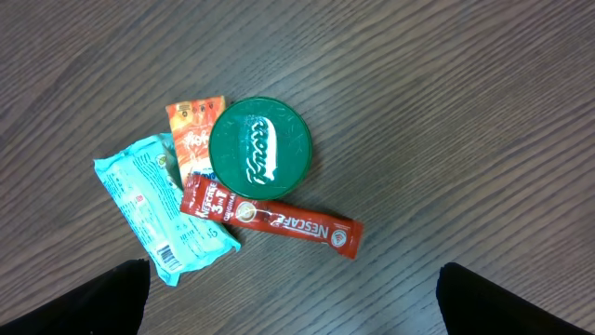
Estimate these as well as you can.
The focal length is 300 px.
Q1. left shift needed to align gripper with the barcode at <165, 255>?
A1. Yes.

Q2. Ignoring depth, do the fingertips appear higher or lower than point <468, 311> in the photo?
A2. Higher.

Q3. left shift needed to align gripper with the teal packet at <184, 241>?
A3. Yes.

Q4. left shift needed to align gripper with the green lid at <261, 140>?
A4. Yes.

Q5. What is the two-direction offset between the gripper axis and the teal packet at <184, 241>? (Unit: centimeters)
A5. Left 9.6 cm, down 9.6 cm.

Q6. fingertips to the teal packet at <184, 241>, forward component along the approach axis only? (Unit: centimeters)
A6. Roughly 13.7 cm.

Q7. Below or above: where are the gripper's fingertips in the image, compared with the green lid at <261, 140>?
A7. Below.

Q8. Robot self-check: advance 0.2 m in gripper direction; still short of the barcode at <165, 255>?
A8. No.

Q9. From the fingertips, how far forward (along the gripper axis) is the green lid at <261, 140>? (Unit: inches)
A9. Roughly 4.2 in.

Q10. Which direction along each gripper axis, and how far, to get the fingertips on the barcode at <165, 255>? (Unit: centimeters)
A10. Left 11.4 cm, down 10.9 cm, forward 13.4 cm.

